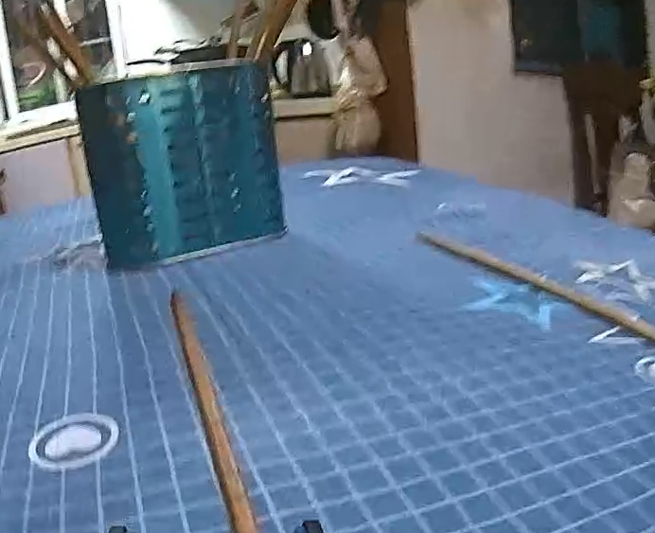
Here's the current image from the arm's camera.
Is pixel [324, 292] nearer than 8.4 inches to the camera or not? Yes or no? no
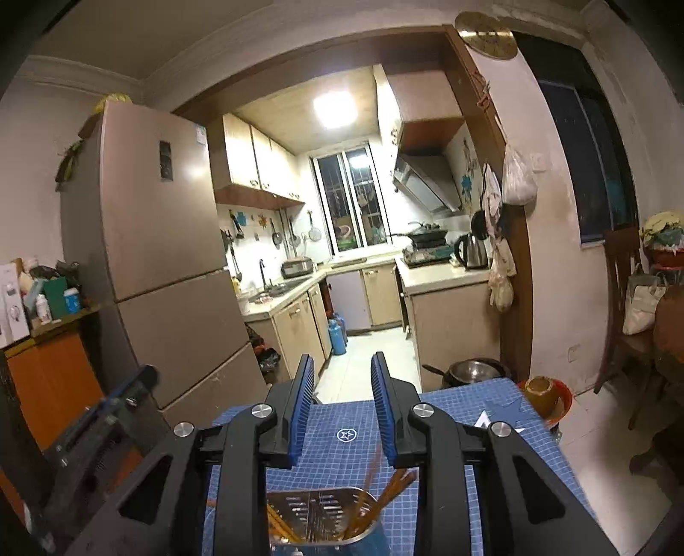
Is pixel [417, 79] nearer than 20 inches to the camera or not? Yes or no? no
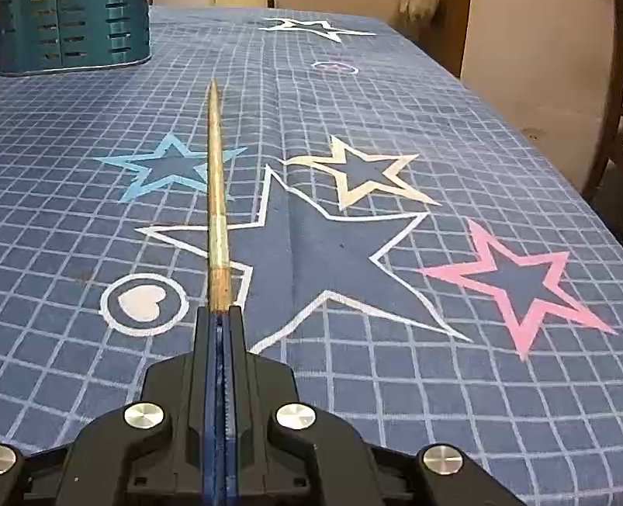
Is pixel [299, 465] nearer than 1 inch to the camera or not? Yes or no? no
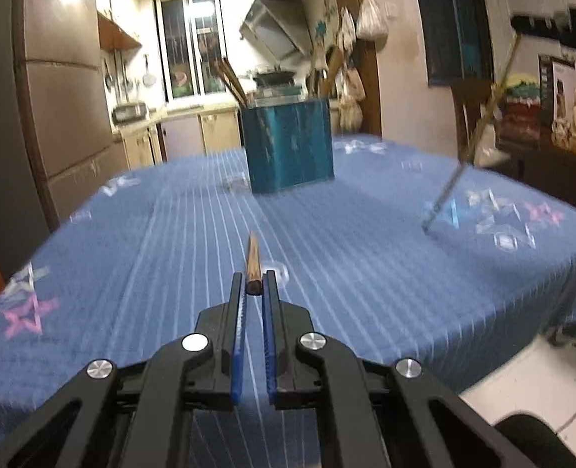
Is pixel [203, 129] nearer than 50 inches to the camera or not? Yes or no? no
